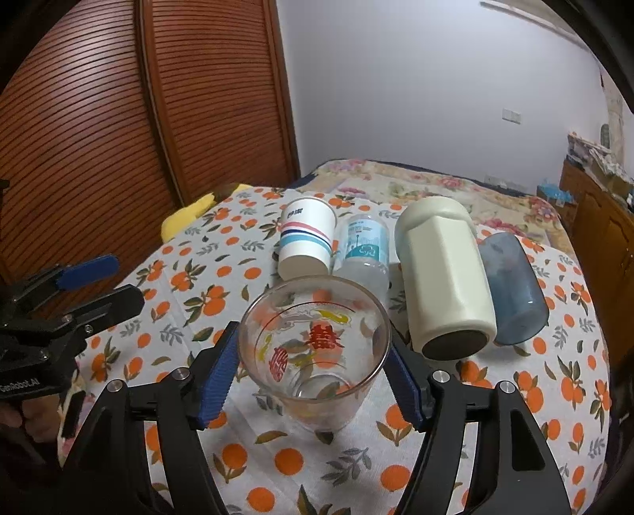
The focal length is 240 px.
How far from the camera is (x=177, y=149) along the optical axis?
0.691m

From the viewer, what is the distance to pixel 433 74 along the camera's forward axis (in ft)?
4.219

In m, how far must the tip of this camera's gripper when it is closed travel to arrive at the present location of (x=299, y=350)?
0.021

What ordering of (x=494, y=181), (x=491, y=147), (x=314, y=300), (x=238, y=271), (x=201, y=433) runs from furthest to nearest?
1. (x=494, y=181)
2. (x=491, y=147)
3. (x=238, y=271)
4. (x=201, y=433)
5. (x=314, y=300)

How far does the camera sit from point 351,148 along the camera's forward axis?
204.1 centimetres

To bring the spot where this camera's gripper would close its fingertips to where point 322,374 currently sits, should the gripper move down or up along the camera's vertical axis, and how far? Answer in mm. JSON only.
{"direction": "down", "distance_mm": 34}

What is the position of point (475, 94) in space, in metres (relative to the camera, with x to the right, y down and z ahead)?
(1.275, -1.302, 1.216)

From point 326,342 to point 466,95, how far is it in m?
2.126

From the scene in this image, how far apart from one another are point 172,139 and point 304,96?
1.717 metres

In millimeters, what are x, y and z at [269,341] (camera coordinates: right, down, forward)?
(-22, 42, 124)

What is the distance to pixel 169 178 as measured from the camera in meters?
0.723

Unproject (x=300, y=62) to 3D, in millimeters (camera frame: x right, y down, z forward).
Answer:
(-88, -1812, 1661)

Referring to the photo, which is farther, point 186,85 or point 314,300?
point 186,85

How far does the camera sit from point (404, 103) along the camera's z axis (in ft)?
5.140

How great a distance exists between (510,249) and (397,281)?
0.431 ft

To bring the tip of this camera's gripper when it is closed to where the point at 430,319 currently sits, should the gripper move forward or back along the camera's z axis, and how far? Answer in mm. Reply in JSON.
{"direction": "forward", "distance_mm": 20}

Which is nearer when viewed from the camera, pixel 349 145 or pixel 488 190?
pixel 488 190

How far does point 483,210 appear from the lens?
0.864 m

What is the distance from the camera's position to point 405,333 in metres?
0.205

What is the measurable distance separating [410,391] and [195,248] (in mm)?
354

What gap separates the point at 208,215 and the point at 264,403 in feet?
1.176

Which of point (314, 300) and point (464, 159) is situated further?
point (464, 159)

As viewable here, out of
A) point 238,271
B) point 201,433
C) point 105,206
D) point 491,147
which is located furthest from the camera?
point 491,147

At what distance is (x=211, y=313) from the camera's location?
246 millimetres

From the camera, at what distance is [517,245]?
18.2cm

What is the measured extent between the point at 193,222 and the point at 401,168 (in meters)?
1.196

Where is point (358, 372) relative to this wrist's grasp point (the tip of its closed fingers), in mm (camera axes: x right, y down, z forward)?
(27, 27, 1)
